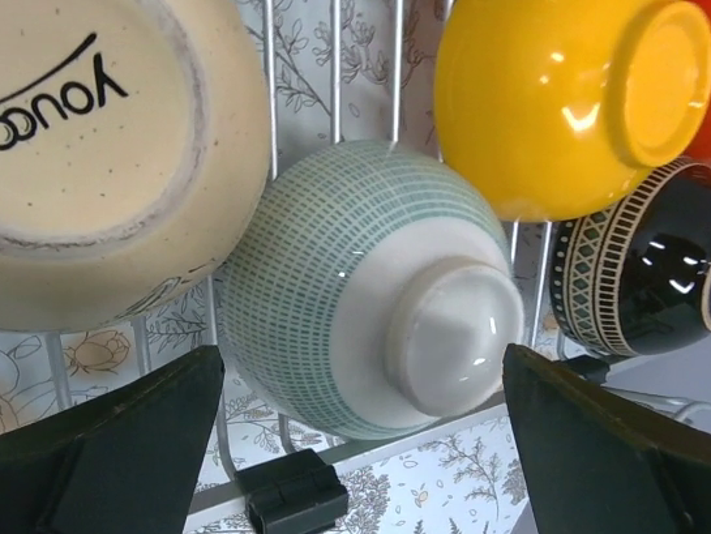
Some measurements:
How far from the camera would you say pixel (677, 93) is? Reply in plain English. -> The camera sees pixel (677, 93) at a depth of 6.8 inches.
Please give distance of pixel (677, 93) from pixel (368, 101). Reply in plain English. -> Pixel (677, 93) and pixel (368, 101) are 4.7 inches apart.
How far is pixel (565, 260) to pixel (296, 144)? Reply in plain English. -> Pixel (565, 260) and pixel (296, 144) are 5.2 inches apart.
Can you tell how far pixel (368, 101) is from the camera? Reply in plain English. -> Pixel (368, 101) has a depth from the camera of 9.0 inches.
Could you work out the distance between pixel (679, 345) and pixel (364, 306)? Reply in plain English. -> Taking depth into account, pixel (679, 345) and pixel (364, 306) are 7.3 inches apart.
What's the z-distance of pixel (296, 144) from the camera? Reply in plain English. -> Judging by eye, pixel (296, 144) is 8.6 inches from the camera.
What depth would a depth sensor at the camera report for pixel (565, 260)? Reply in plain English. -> The depth of pixel (565, 260) is 9.3 inches.
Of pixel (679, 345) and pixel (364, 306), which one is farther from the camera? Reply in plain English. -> Of the two, pixel (364, 306) and pixel (679, 345), the farther is pixel (679, 345).
